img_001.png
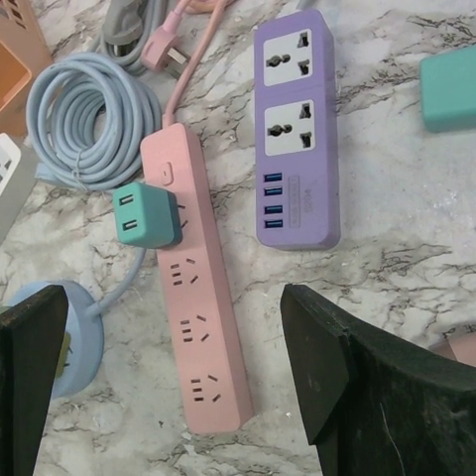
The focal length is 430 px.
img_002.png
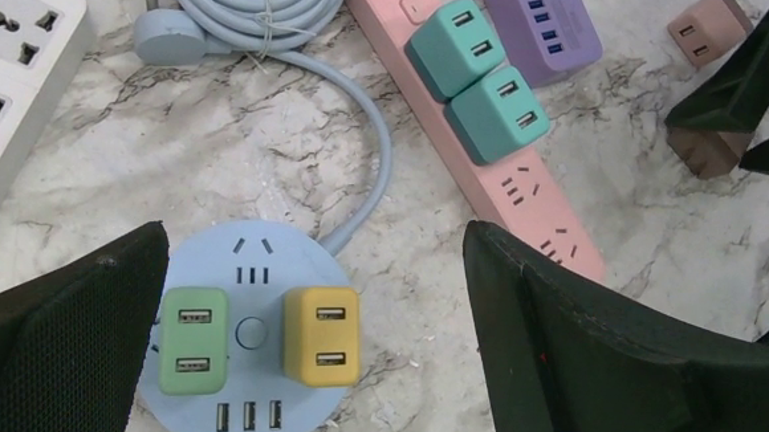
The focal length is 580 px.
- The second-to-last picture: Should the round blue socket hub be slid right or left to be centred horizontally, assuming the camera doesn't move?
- Right.
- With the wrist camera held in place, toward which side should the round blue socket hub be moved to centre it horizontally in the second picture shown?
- Right.
